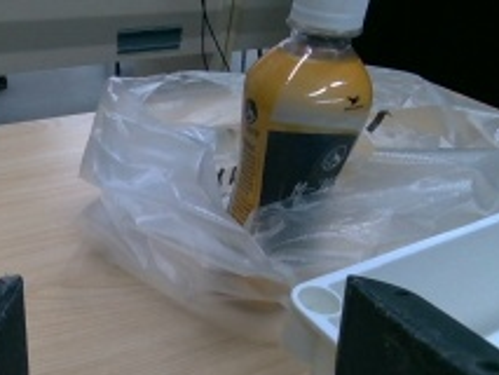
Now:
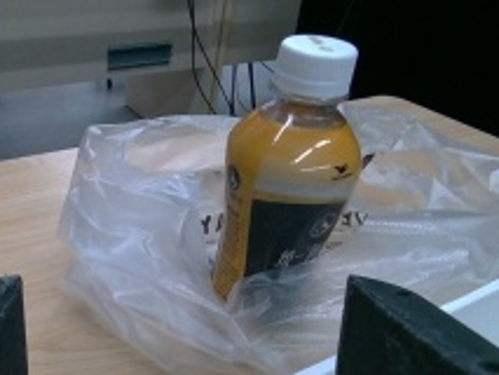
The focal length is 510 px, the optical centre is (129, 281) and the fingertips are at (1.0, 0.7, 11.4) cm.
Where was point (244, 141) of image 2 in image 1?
[262, 76]
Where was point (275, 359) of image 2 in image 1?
[289, 270]
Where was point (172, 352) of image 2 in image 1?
[189, 277]
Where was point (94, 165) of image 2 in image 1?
[117, 108]
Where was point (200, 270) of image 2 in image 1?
[216, 206]
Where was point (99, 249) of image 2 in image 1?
[122, 181]
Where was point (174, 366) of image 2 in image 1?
[191, 294]
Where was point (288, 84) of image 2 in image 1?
[304, 17]
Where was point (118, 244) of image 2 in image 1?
[140, 176]
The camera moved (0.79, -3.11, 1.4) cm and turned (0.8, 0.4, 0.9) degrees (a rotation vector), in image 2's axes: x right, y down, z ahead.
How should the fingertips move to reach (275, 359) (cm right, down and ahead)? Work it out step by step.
Same point in image 1: (289, 270)
Lens distortion: small
With the camera's turn undone = (289, 270) rotated by (-0.8, -0.4, -0.9) degrees = (285, 275)
Shift in y = 275 - 359 = -84 px
Pixels from centre = 275 - 281 = -6 px
Depth = (focal length · move down - pixels from centre · move ahead) / shift = (510 · (-3.11) - (-6) · 1.4) / (-84) = (-1586.1 - (-8.4)) / (-84) = -1577.7 / (-84) = 18.8 cm
Right of the camera = (x - centre x) · depth / focal length = (275 - 129) · 18.8 / 510 = 5.4 cm
Down from the camera = (y - centre y) · depth / focal length = (359 - 281) · 18.8 / 510 = 2.9 cm
From the fingertips = (right, down, depth) - fingertips = (5.4, 2.9, 18.8) - (1.0, 0.7, 11.4) = (4.4, 2.2, 7.4) cm
Between the fingers? no
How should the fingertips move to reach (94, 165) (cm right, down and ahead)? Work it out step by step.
Same point in image 1: (117, 108)
Lens distortion: small
With the camera's turn undone = (117, 108) rotated by (-0.8, -0.4, -0.9) degrees = (111, 116)
Shift in y = 116 - 165 = -49 px
Pixels from centre = 116 - 281 = -165 px
Depth = (focal length · move down - pixels from centre · move ahead) / shift = (510 · (-3.11) - (-165) · 1.4) / (-49) = (-1586.1 - (-231)) / (-49) = -1355.1 / (-49) = 27.7 cm
Right of the camera = (x - centre x) · depth / focal length = (94 - 129) · 27.7 / 510 = -1.9 cm
Down from the camera = (y - centre y) · depth / focal length = (165 - 281) · 27.7 / 510 = -6.3 cm
From the fingertips = (right, down, depth) - fingertips = (-1.9, -6.3, 27.7) - (1.0, 0.7, 11.4) = (-2.9, -7.0, 16.3) cm
Between the fingers? no
